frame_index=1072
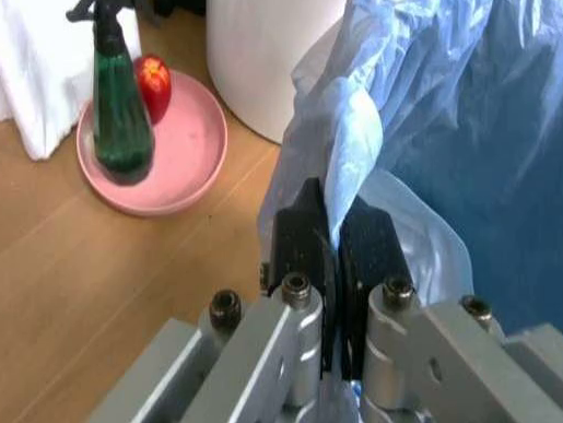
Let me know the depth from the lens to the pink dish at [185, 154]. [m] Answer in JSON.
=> {"answer_m": 0.56}
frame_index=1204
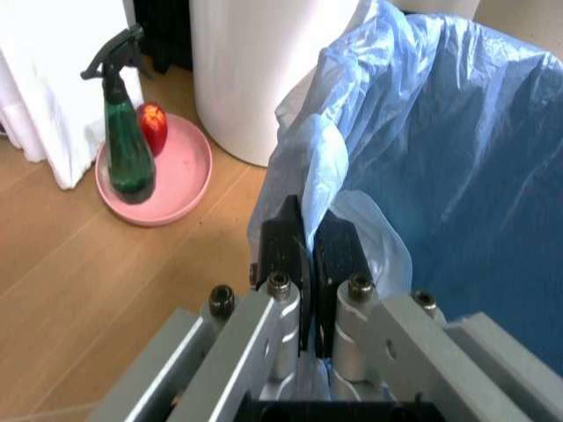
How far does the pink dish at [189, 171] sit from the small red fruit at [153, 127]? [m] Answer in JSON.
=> {"answer_m": 0.09}
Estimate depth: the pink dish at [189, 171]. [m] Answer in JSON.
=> {"answer_m": 0.58}
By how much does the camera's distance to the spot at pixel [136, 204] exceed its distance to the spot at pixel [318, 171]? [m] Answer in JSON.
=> {"answer_m": 0.42}
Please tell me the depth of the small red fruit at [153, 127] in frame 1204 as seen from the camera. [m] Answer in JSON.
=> {"answer_m": 0.54}
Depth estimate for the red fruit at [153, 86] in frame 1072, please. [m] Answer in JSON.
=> {"answer_m": 0.52}
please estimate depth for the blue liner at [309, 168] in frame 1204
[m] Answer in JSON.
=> {"answer_m": 0.11}
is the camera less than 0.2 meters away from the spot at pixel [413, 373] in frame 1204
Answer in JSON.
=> {"answer": true}
